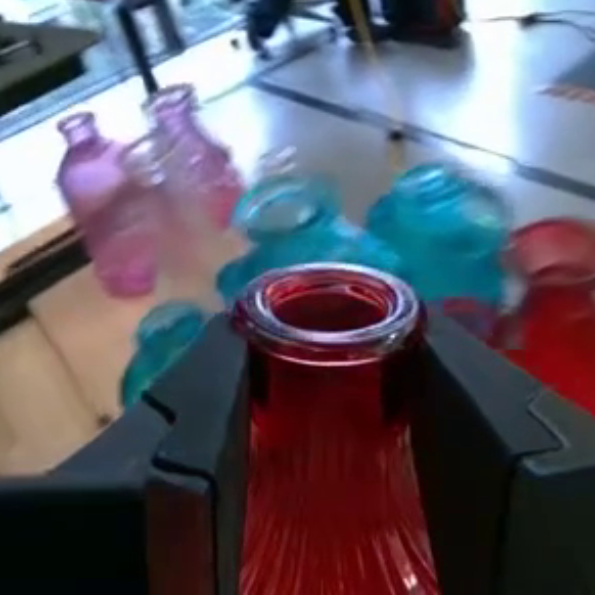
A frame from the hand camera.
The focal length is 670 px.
Which of the frontmost red vase near [326, 315] or the blue vase near [440, 217] could a straight wire from the camera reach only using the longer length?
Answer: The blue vase.
Scanning the image from left to right, is the frontmost red vase near [326, 315] passed before the pink vase near [105, 197]?
Answer: No.
Turned upside down by a half turn, would the image show the blue vase near [440, 217] in its left half?
Answer: Yes.
Suppose a cable pulls the blue vase near [440, 217] and the frontmost red vase near [326, 315] toward the lens at the same speed. Does the frontmost red vase near [326, 315] arrive first?
Answer: Yes.
If you trim the photo inward from its left edge, which gets cut off first, the pink vase near [105, 197] or the frontmost red vase near [326, 315]?
Answer: The pink vase.
